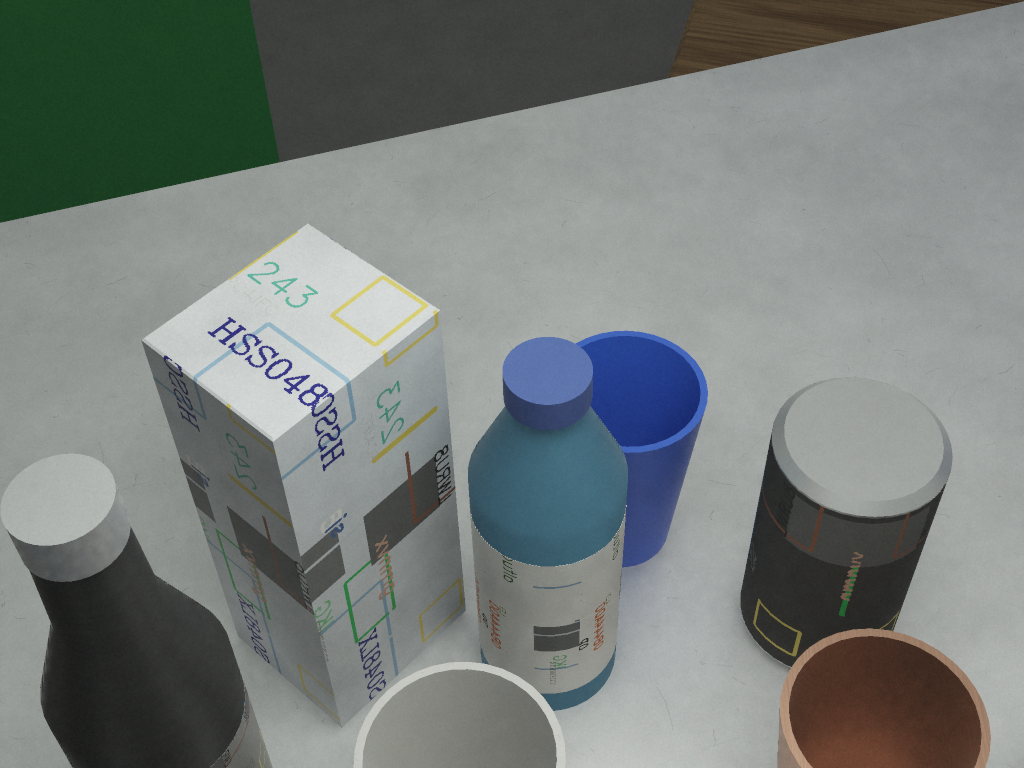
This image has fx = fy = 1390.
Q: How far does the box at (319, 463) lie from the point of view of this shot? Answer in cm. Number only.
A: 45.7
Q: Estimate the camera's range to the bottle at (123, 634). Answer in cm. Number only.
A: 39.4
Q: The can at (841, 513) closer than 90 cm to the lens? Return a boolean.
A: True
Q: Please tell me the depth of point (310, 519) as seen from the camera. Answer in cm. Number only.
A: 47.1
Q: how far is it the can at (841, 513) to the bottle at (123, 634)
Answer in cm. Number only.
A: 25.1
Q: Checking: how far is point (947, 696) from my camera right now? Answer in cm. Number only.
A: 48.0
